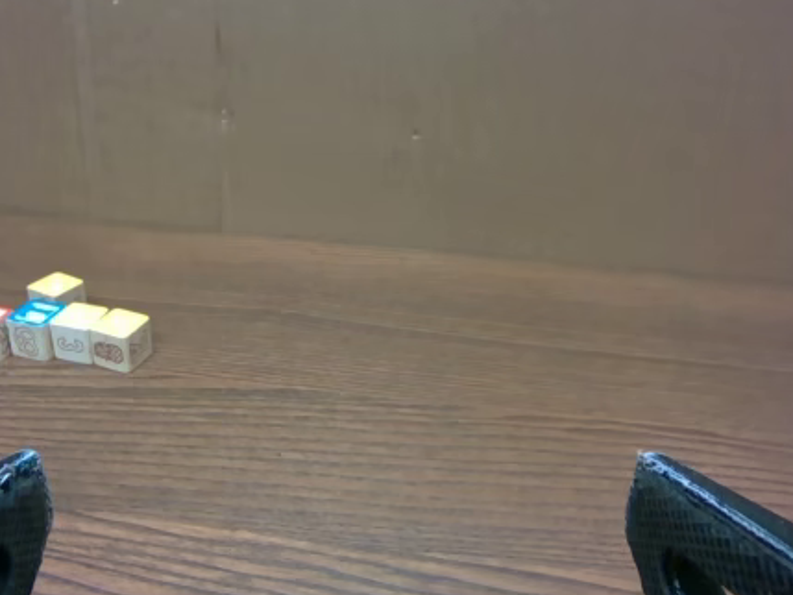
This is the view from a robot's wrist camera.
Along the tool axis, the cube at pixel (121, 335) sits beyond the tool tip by 28cm.
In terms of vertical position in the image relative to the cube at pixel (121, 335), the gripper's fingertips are further down.
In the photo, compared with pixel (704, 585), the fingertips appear higher.
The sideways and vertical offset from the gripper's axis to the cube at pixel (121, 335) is 15cm to the left and 14cm down.
